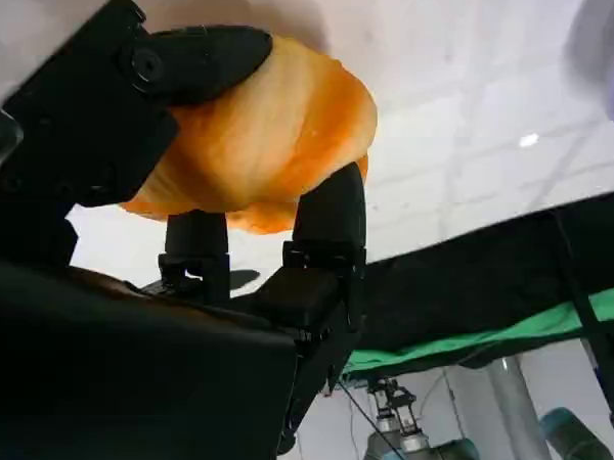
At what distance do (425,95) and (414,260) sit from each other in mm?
584

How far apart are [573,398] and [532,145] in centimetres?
155.5

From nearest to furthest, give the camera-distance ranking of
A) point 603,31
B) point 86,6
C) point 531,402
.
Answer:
point 86,6
point 603,31
point 531,402

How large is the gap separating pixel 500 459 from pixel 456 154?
5.214 ft

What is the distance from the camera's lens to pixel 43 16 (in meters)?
0.13

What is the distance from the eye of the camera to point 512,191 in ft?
1.18

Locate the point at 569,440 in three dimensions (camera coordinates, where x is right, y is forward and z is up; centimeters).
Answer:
(71.8, 108.2, -57.7)

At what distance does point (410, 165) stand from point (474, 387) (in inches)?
63.69

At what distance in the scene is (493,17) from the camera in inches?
6.69

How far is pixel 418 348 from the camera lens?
82.1 cm

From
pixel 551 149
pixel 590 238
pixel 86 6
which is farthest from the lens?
pixel 590 238

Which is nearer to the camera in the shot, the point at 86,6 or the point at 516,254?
the point at 86,6

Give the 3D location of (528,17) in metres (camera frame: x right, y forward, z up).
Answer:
(0.094, 0.172, 0.091)

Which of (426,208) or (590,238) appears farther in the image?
(590,238)

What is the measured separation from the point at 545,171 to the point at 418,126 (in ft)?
0.52

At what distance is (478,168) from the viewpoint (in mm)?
305

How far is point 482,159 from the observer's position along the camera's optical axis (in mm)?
293

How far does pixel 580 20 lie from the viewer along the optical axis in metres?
0.18

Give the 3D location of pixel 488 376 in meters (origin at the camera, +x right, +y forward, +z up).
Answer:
(0.681, 1.492, -0.552)

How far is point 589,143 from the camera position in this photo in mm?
295

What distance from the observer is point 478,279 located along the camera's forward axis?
2.437 ft

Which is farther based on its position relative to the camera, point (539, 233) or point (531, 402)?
point (531, 402)

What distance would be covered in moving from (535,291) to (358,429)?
121.6 centimetres
